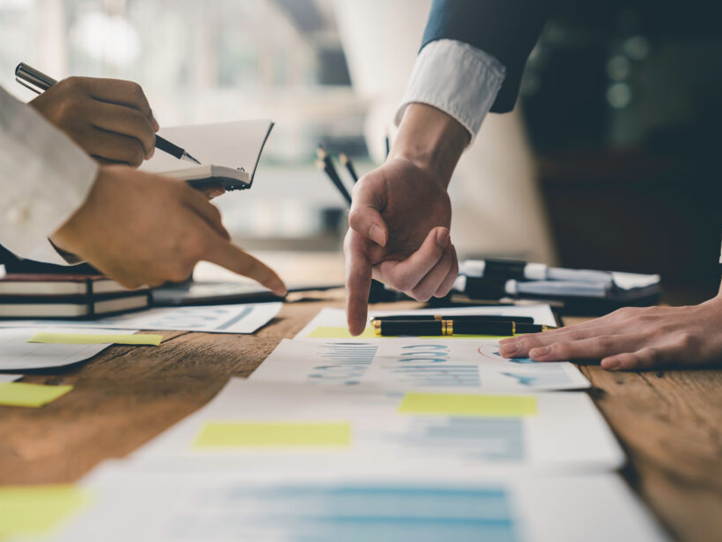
the white dress shirt sleeve near x=455, y=82 range from camera: 0.680 m
real distance the white notepad near x=215, y=153 to the white dress shirt sleeve near x=455, y=82: 0.209 m
the black pen with gold trim near x=456, y=329 depth estimate: 0.579 m
dist the silver and black pen near x=48, y=82 to the black pen with gold trim near x=456, y=329: 0.354 m
